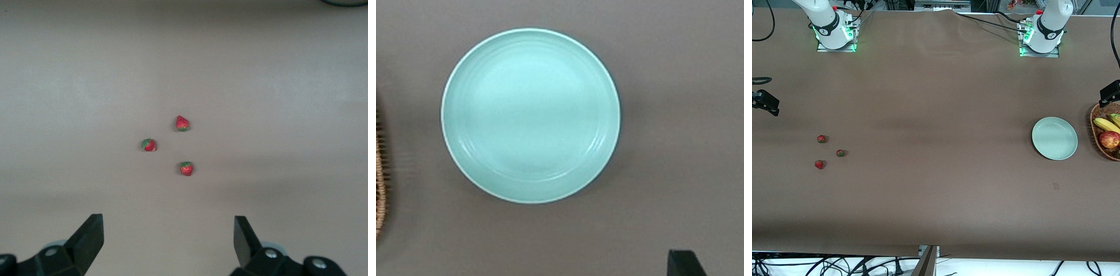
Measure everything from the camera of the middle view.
Grasp planning: width of the mint-green plate @ (531, 116)? (in cm) Digits only. 20
